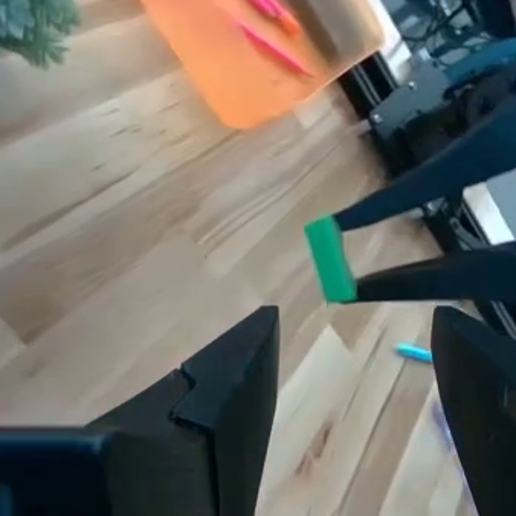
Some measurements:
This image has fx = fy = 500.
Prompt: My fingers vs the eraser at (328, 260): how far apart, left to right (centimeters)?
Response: The horizontal offset in the image from the tool tip to the eraser at (328, 260) is 0.8 centimetres to the left.

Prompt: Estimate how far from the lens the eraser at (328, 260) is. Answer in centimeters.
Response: The photo places the eraser at (328, 260) at a depth of 12.8 centimetres.

